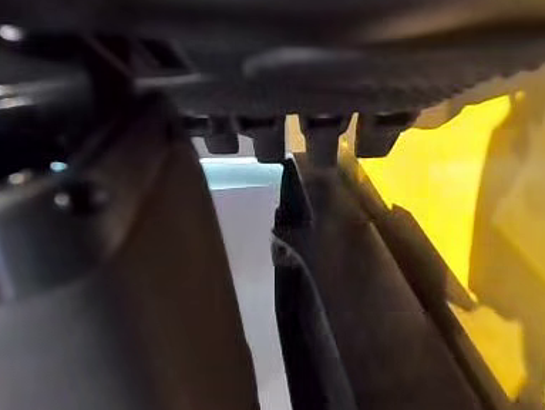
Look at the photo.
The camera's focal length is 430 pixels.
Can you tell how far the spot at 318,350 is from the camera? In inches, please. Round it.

approx. 4 inches

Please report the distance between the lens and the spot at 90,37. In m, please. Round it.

approx. 0.05 meters

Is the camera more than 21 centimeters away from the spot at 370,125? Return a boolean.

false

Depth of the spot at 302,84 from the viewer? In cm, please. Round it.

approx. 7 centimeters

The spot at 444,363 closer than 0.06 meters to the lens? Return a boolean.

false

